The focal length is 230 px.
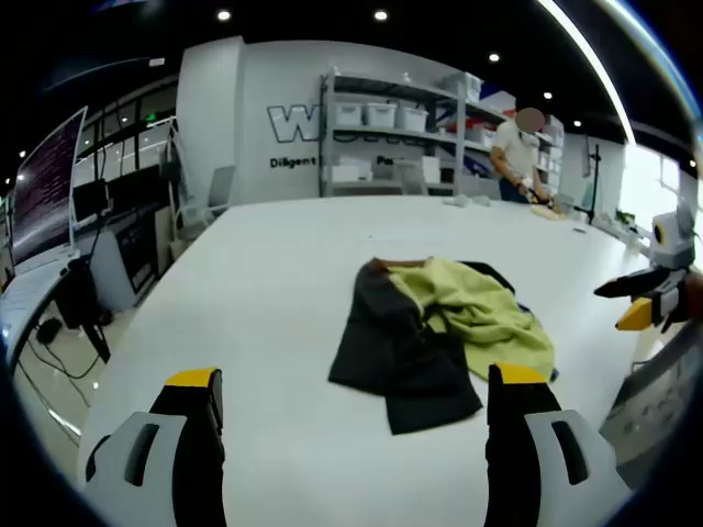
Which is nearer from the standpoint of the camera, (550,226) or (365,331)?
(365,331)

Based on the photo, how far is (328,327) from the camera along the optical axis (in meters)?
0.276

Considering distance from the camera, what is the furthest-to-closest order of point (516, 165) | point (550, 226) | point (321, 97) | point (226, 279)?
point (321, 97), point (516, 165), point (550, 226), point (226, 279)

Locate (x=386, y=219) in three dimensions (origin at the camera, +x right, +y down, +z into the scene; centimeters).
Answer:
(9.5, -14.1, 73.9)

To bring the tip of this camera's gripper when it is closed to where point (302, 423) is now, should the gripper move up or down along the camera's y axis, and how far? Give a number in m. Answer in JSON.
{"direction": "down", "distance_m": 0.085}

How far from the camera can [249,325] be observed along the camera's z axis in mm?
271

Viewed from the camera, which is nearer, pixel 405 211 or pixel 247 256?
pixel 247 256

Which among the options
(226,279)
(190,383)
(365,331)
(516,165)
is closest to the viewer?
(190,383)

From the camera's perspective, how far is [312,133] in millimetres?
2364

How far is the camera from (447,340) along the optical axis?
231mm

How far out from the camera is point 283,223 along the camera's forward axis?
2.258 ft

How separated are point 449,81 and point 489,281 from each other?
330.1 centimetres

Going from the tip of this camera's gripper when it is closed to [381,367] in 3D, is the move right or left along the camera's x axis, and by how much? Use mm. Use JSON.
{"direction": "right", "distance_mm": 27}

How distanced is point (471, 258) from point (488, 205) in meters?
0.870

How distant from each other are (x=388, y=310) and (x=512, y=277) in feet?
1.000

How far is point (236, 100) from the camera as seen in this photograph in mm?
1759

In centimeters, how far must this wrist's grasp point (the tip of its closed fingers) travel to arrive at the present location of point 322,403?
9.8

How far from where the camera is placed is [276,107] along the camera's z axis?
2.093 metres

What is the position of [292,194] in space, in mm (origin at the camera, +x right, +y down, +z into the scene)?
(-741, -790, 2566)

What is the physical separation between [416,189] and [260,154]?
5.844 ft

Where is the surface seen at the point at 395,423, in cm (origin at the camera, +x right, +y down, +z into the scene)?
(3.3, 13.5, 16.1)

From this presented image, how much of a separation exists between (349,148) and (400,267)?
255.7 cm

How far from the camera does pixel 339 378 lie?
0.669 feet

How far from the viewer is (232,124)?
1810 mm

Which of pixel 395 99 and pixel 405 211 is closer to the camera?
pixel 405 211

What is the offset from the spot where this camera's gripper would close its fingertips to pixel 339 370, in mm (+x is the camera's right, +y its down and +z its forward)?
(-14, 56, 88)

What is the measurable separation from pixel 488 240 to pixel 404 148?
262.0 centimetres
